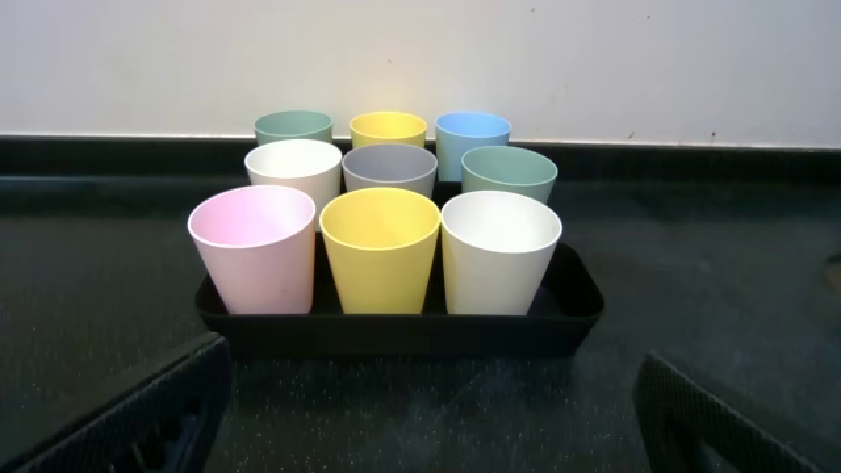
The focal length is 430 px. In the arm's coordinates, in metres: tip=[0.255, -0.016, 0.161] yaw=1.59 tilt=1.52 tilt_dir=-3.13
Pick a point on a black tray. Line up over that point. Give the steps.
Black tray: at (544, 334)
Where the gripper would land: below the picture
Error right in the picture: about 0.080 m
Error up in the picture: about 0.142 m
Picture right, in the arm's axes = (cos(yaw), sin(yaw)) = (cos(1.59), sin(1.59)) = (-0.019, 1.000)
Picture up, in the arm's axes = (-sin(yaw), cos(yaw)) = (-1.000, -0.019)
Move = error right * picture right + error up * picture up = 0.080 * (-0.019, 1.000) + 0.142 * (-1.000, -0.019) = (-0.144, 0.077) m
Goal = tip + move = (0.255, -0.016) + (-0.144, 0.077) = (0.111, 0.061) m
Distance to move = sqrt((-0.144)^2 + 0.077^2) = 0.163 m
Lined up already (within 0.02 m)? 0.163 >= 0.02, so no
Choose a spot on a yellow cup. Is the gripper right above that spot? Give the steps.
Yellow cup: at (381, 221)
Where the gripper would land: below the picture
Error right in the picture: about -0.031 m
Error up in the picture: about 0.196 m
Picture right, in the arm's axes = (cos(yaw), sin(yaw)) = (cos(1.59), sin(1.59)) = (-0.019, 1.000)
Picture up, in the arm's axes = (-sin(yaw), cos(yaw)) = (-1.000, -0.019)
Move = error right * picture right + error up * picture up = -0.031 * (-0.019, 1.000) + 0.196 * (-1.000, -0.019) = (-0.195, -0.035) m
Goal = tip + move = (0.255, -0.016) + (-0.195, -0.035) = (0.060, -0.051) m
Distance to move = sqrt((-0.195)^2 + (-0.035)^2) = 0.198 m
Lined up (within 0.02 m)? 0.198 >= 0.02, so no
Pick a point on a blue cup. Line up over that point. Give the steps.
Blue cup: at (460, 124)
Where the gripper would land: below the picture
Error right in the picture: about 0.028 m
Error up in the picture: about 0.373 m
Picture right, in the arm's axes = (cos(yaw), sin(yaw)) = (cos(1.59), sin(1.59)) = (-0.019, 1.000)
Picture up, in the arm's axes = (-sin(yaw), cos(yaw)) = (-1.000, -0.019)
Move = error right * picture right + error up * picture up = 0.028 * (-0.019, 1.000) + 0.373 * (-1.000, -0.019) = (-0.374, 0.021) m
Goal = tip + move = (0.255, -0.016) + (-0.374, 0.021) = (-0.119, 0.005) m
Distance to move = sqrt((-0.374)^2 + 0.021^2) = 0.375 m
Lined up already (within 0.02 m)? 0.375 >= 0.02, so no
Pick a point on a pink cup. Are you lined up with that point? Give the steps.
Pink cup: at (252, 224)
Where the gripper would land: below the picture
Error right in the picture: about -0.113 m
Error up in the picture: about 0.173 m
Picture right, in the arm's axes = (cos(yaw), sin(yaw)) = (cos(1.59), sin(1.59)) = (-0.019, 1.000)
Picture up, in the arm's axes = (-sin(yaw), cos(yaw)) = (-1.000, -0.019)
Move = error right * picture right + error up * picture up = -0.113 * (-0.019, 1.000) + 0.173 * (-1.000, -0.019) = (-0.171, -0.116) m
Goal = tip + move = (0.255, -0.016) + (-0.171, -0.116) = (0.084, -0.132) m
Distance to move = sqrt((-0.171)^2 + (-0.116)^2) = 0.207 m
Lined up (within 0.02 m)? 0.207 >= 0.02, so no
